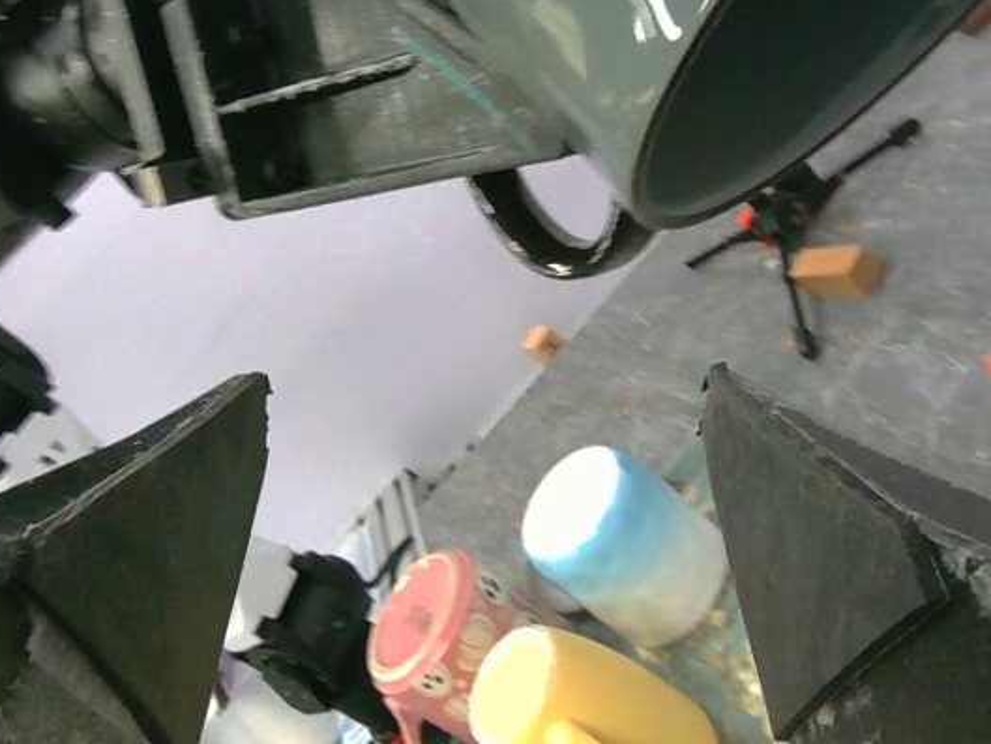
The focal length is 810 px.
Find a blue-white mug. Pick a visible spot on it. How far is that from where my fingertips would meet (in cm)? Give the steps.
Where the fingertips would meet: at (483, 388), depth ≈ 15.0 cm
Blue-white mug: at (621, 542), depth ≈ 42.5 cm
Ahead = object depth - fingertip depth = 42.5 - 15.0 = 27.5 cm
Right of the fingertips ≈ 6.9 cm
Down from the fingertips ≈ 11.2 cm
Distance = √(ahead² + right² + down²) = √(27.5² + 6.9² + 11.2²) = 30.5 cm
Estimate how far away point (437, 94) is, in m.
0.156
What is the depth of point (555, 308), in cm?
87.4
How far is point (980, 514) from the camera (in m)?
0.082
